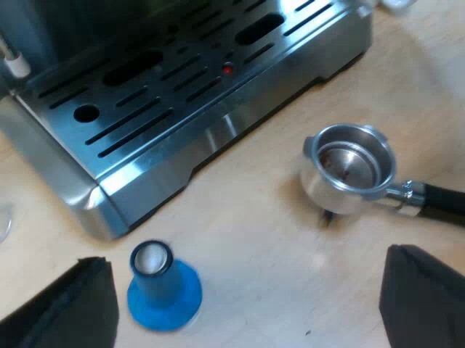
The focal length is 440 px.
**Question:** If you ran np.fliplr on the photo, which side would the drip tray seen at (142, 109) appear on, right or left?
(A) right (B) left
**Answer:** A

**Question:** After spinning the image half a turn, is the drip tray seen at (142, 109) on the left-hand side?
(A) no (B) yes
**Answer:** A

